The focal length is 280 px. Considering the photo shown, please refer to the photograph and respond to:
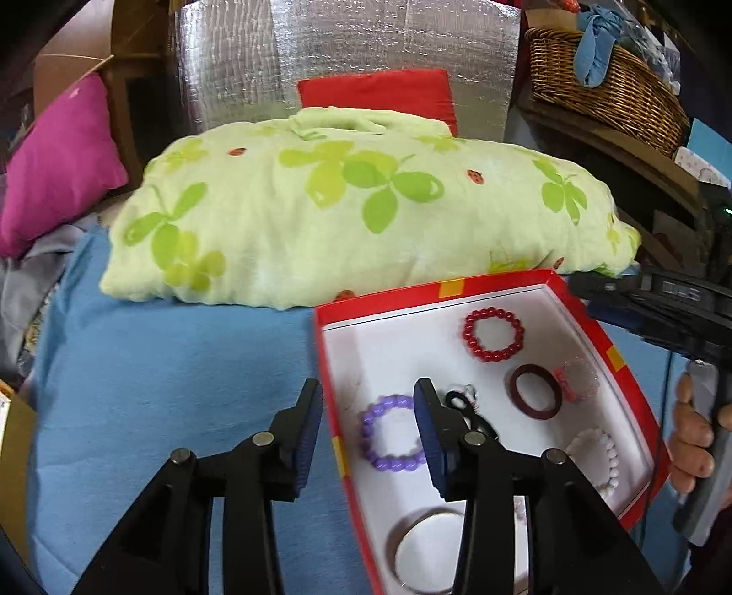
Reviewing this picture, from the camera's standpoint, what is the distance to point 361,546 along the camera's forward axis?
11.0 cm

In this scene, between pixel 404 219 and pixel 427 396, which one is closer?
pixel 427 396

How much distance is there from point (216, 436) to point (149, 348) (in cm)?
13.7

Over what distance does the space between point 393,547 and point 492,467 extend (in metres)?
0.12

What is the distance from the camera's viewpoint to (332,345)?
0.23 m

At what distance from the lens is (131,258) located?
205mm

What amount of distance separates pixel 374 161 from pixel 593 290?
0.21 m

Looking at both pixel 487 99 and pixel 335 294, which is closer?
pixel 335 294

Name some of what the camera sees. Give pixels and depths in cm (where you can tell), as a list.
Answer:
- dark red bangle [536, 391]
- pink ring [575, 380]
- green leaf-print pillow [356, 215]: 23.1 cm
- magenta cushion [59, 160]
- red cushion [379, 95]: 56.2 cm
- metal bangle [426, 548]

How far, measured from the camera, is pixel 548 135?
26.79 inches

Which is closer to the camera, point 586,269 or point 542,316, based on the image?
point 542,316

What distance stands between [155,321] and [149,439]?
143mm

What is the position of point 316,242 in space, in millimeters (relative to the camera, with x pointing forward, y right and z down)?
(234, -42, -61)

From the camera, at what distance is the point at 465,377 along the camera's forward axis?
0.21 m

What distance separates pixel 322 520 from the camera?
0.14 m

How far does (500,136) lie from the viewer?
686 mm

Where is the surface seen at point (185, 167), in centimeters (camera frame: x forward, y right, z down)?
(24.0, -20.5, -16.6)

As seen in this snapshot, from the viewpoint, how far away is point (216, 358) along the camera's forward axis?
22.7cm
